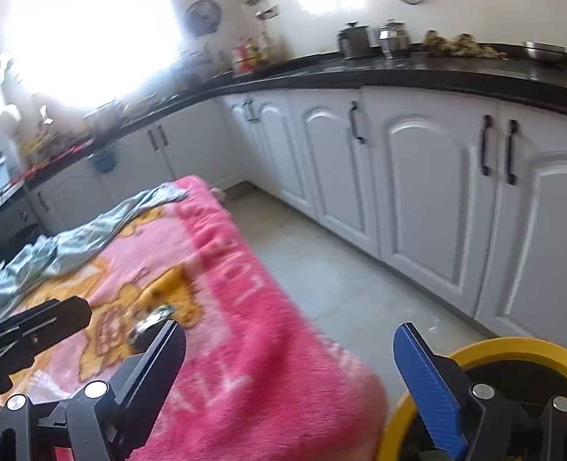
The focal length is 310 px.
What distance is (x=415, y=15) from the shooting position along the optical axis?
0.949 metres

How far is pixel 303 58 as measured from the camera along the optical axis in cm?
138.4

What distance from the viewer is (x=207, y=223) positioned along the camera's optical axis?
0.563 m

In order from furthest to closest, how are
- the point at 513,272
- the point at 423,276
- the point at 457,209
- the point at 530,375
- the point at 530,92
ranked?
the point at 423,276, the point at 457,209, the point at 513,272, the point at 530,92, the point at 530,375

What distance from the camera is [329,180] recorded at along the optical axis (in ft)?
3.710

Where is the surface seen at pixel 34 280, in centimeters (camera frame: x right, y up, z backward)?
(-61.0, -11.1, -56.5)

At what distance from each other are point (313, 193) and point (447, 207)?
0.675m

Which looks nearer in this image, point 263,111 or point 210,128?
point 263,111

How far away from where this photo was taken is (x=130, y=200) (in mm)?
756

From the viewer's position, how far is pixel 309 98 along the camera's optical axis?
3.179 feet

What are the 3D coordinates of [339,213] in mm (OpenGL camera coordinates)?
(216, 67, -1172)

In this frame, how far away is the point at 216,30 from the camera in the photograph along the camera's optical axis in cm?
199.3

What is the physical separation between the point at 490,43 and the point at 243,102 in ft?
3.806

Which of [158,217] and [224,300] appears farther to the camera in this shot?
[158,217]

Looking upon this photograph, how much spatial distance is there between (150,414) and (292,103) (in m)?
1.134

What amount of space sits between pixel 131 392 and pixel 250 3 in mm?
2534

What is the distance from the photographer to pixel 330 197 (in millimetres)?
1180

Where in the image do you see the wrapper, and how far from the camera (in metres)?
[154,319], 0.356 metres
